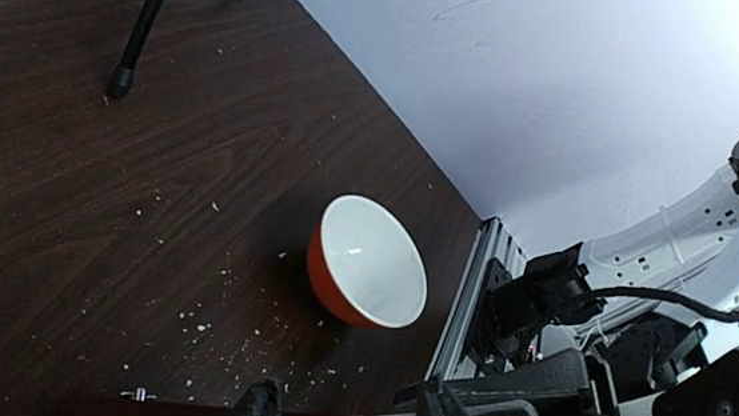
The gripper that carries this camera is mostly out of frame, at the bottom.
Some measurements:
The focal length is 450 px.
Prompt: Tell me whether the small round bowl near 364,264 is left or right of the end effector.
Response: right

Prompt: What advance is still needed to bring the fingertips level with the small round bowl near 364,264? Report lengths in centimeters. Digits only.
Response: 26.4

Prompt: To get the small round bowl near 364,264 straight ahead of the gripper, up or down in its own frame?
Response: down

